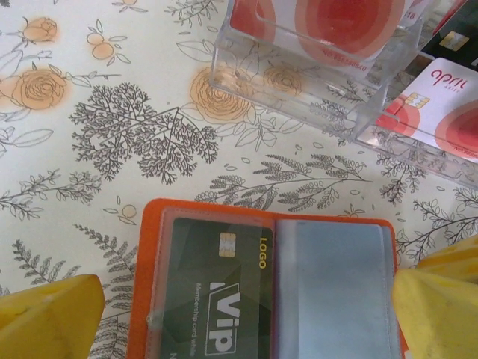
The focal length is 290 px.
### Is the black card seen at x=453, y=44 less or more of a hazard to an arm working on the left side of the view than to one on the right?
less

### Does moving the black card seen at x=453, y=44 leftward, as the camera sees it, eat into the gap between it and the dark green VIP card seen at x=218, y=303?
yes

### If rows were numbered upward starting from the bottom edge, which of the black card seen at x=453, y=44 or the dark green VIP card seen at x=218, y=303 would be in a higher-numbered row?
the black card

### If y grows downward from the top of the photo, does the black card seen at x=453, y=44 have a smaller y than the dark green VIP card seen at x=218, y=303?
yes

